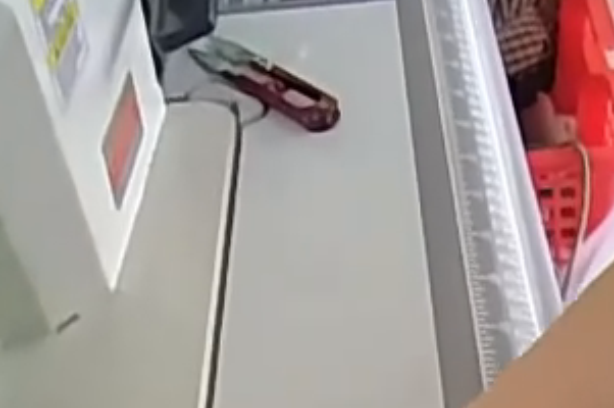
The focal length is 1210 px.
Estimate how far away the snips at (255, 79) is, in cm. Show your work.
Edges: (191, 46), (337, 124)
Actual size ≈ 7.4 cm
Size in the image = √((337 - 191)² + (124 - 46)²) = 166 px
Depth = focal length · actual size / size in the image = 1210 · 7.4 / 166 = 53.9 cm
